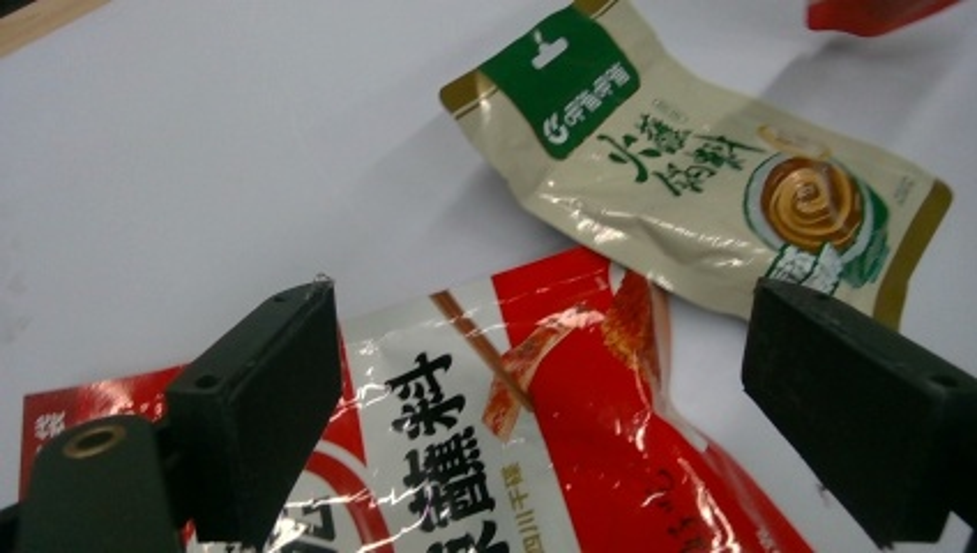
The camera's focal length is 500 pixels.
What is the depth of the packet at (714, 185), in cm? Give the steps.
Actual size: about 17.4 cm
Edge pixels: (491, 59), (905, 293)
Size in pixels = sqrt((905 - 491)^2 + (293 - 59)^2) = 476 px
Depth = focal length * actual size / size in pixels = 500 * 17.4 / 476 = 18.3 cm
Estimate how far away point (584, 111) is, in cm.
21.0
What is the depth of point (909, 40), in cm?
24.4
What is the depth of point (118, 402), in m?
0.166
